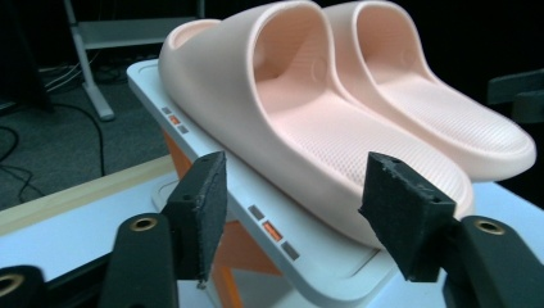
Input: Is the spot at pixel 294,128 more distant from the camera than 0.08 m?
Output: yes
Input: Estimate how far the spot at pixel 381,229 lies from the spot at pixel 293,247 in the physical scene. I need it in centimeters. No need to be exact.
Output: Straight line: 6 cm.
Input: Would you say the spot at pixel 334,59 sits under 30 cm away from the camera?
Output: yes
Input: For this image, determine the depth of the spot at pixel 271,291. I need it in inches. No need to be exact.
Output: 11 in from the camera.
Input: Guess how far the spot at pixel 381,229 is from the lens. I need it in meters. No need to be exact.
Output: The depth is 0.09 m.
